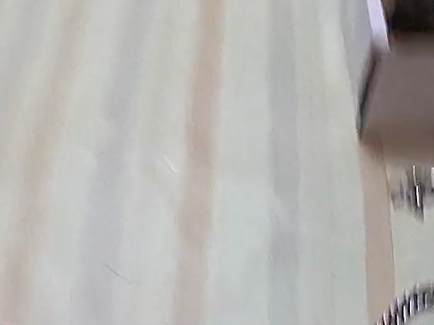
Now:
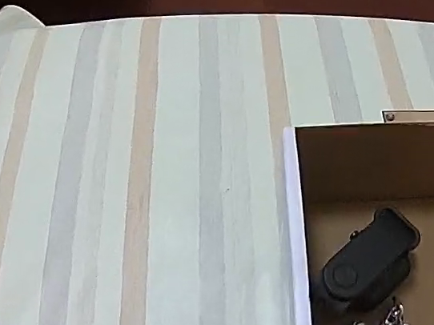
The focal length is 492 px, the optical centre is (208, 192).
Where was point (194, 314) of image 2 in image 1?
[264, 43]
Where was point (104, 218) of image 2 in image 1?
out of view
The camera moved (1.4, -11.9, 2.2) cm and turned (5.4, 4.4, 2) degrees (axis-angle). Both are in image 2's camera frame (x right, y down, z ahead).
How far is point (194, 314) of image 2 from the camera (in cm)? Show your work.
In image 1: (264, 43)
Lens distortion: too large to triangulate
Depth by eye: about 24.4 cm
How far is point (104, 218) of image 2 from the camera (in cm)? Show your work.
In image 1: out of view, so can't triangulate
Depth by eye: about 27.3 cm
